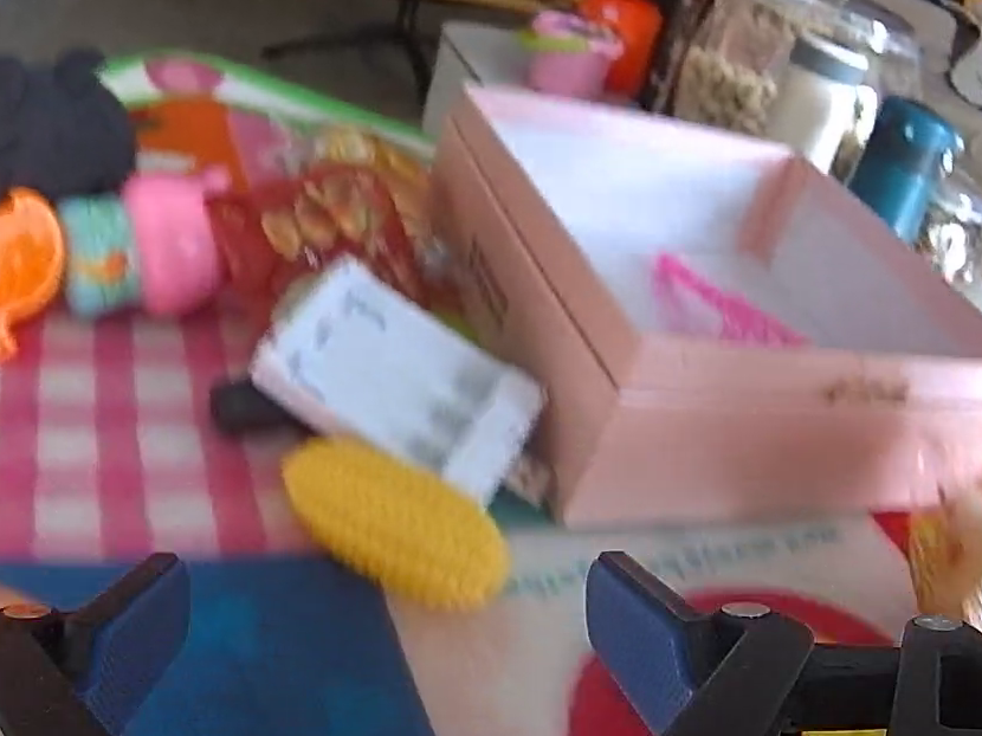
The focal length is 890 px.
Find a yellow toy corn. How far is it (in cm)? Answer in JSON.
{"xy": [399, 520], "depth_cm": 22.3}
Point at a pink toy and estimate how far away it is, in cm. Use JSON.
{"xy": [169, 247], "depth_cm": 28.9}
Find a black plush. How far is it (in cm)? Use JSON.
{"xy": [27, 129], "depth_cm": 28.4}
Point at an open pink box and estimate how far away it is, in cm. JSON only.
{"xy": [724, 389], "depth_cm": 24.1}
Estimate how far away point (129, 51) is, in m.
2.12
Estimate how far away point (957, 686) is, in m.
0.07
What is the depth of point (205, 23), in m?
2.44
